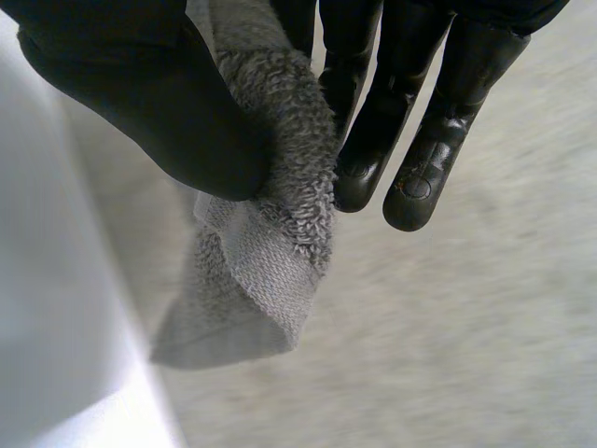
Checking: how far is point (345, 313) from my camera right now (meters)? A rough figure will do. Around 0.54 meters.
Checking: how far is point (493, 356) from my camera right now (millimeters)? Around 502 millimeters.
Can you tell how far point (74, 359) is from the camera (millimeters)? Around 451 millimeters.
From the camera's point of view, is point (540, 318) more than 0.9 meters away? Nope.
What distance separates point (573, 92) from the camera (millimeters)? Around 545 millimeters.
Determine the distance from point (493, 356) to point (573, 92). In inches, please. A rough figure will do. Around 16 inches.
